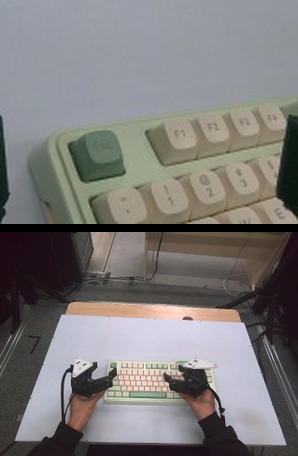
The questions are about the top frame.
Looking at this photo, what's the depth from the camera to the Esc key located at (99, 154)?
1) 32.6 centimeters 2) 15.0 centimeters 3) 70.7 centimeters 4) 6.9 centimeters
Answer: 2
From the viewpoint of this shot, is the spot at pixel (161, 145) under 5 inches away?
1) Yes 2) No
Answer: 2
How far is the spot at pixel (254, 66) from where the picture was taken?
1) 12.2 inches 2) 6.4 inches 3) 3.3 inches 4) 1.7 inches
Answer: 1
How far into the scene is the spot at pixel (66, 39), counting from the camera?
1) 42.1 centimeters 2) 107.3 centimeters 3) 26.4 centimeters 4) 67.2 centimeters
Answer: 3
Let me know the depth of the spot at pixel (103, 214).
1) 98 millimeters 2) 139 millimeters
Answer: 2
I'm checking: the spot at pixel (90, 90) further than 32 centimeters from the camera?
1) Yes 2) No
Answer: 2
